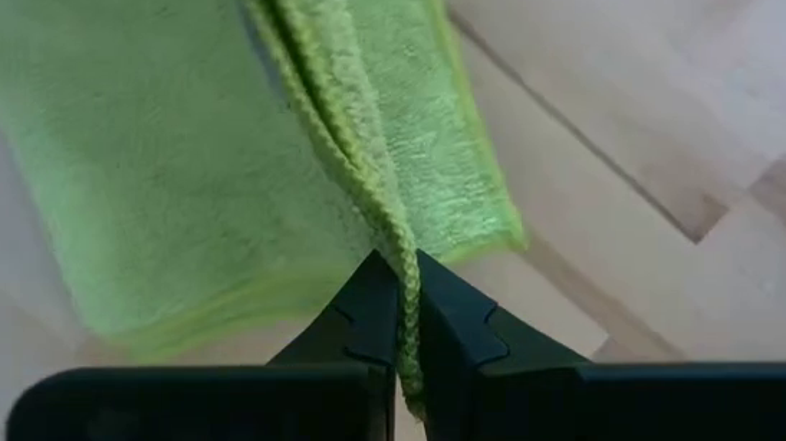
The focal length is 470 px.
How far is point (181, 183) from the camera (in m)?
0.156
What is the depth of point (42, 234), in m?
0.162
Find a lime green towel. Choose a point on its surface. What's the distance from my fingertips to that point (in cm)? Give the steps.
Where the fingertips would meet: pixel (410, 266), depth ~ 10.9 cm
Lime green towel: pixel (216, 71), depth ~ 15.2 cm
Ahead = object depth - fingertip depth = 15.2 - 10.9 = 4.3 cm
Right of the fingertips ~ -5.9 cm
Down from the fingertips ~ -5.6 cm
Distance = sqrt(ahead**2 + right**2 + down**2) = sqrt(4.3**2 + (-5.9)**2 + (-5.6)**2) = 9.2 cm
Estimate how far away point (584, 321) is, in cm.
16.6
